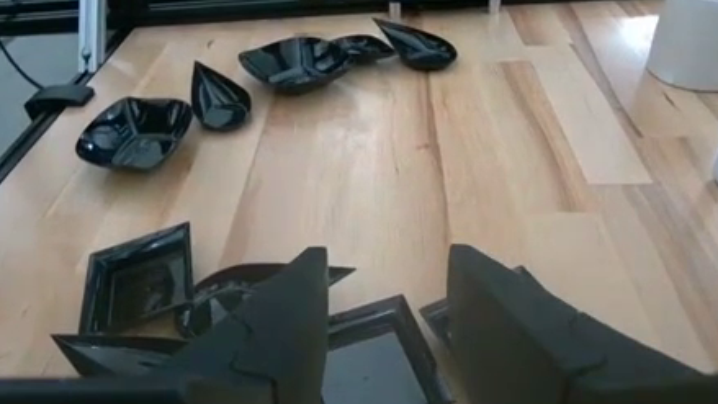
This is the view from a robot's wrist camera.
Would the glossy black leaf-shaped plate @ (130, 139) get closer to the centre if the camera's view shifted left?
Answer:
yes
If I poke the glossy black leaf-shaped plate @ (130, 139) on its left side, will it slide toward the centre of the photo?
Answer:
yes
